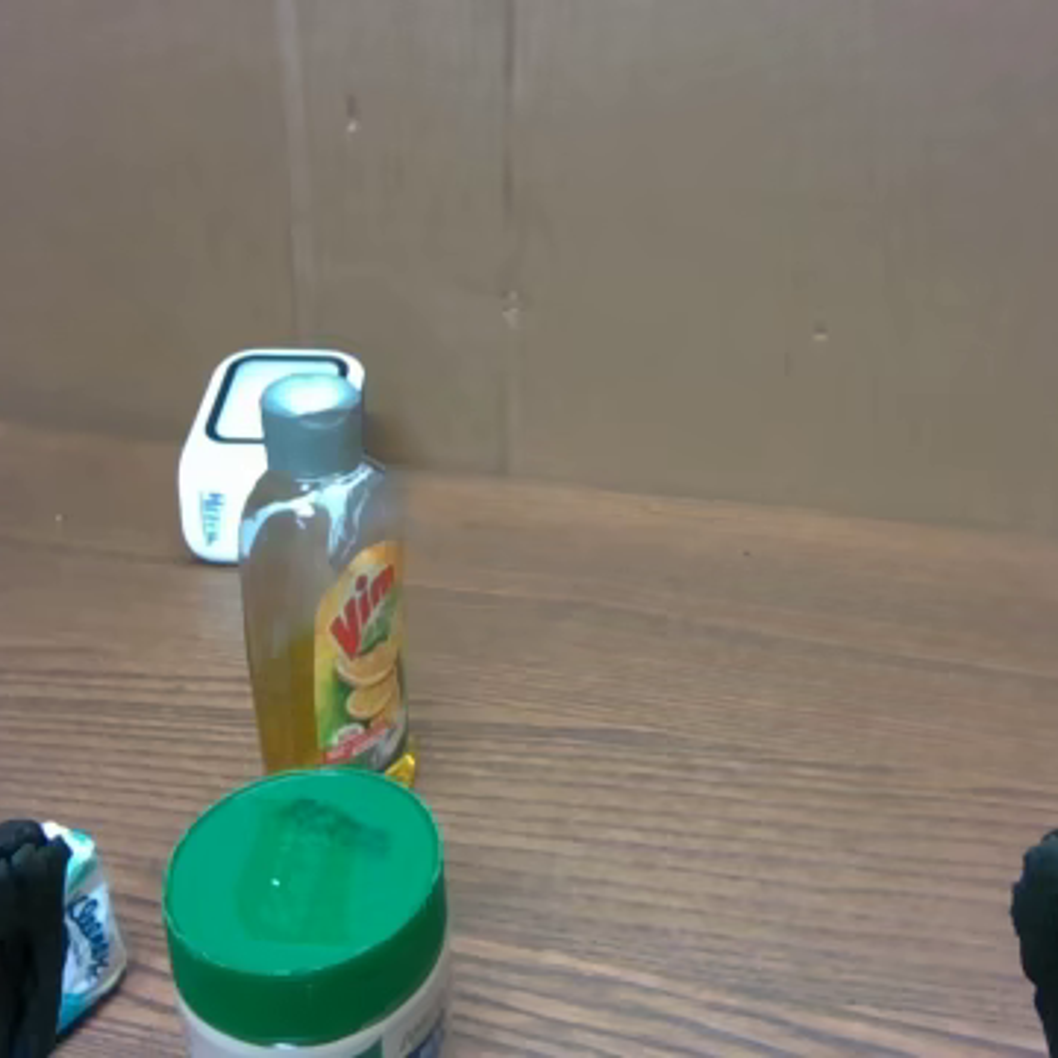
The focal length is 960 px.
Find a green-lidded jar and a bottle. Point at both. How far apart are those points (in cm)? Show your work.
Green-lidded jar: pixel (301, 894), depth ≈ 21.7 cm
Bottle: pixel (321, 518), depth ≈ 29.9 cm
Gap in the image plane ≈ 8.8 cm
Depth gap = 29.9 − 21.7 = 8.2 cm
Straight-line distance = √(gap in the image plane² + depth gap²) = √(8.8² + 8.2²) = 12.0 cm
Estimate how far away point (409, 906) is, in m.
0.216
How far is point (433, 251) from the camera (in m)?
0.611
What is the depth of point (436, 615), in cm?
49.2
